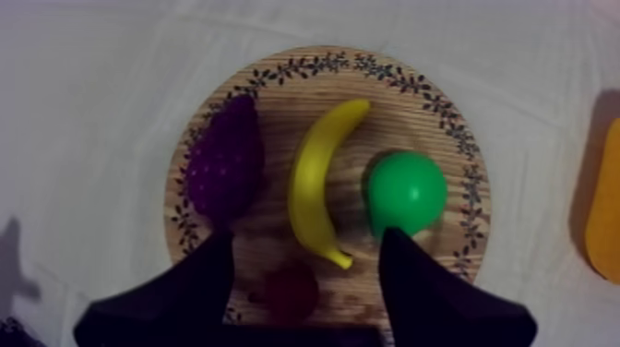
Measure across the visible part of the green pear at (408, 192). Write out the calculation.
True size ≈ 6.6 cm
Endpoints: (366, 197), (446, 188)
Size in the image = √((446 - 366)² + (197 - 188)²) = 81 px
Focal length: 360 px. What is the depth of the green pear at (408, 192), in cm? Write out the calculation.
Distance = focal length × true size / size in the image = 360 × 6.6 / 81 = 29.3 cm
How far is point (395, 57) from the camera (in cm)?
33.7
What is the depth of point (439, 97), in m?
0.320
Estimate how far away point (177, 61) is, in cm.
34.1
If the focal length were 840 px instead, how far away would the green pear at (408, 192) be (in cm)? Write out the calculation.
Distance = focal length × true size / size in the image = 840 × 6.6 / 81 = 68.4 cm
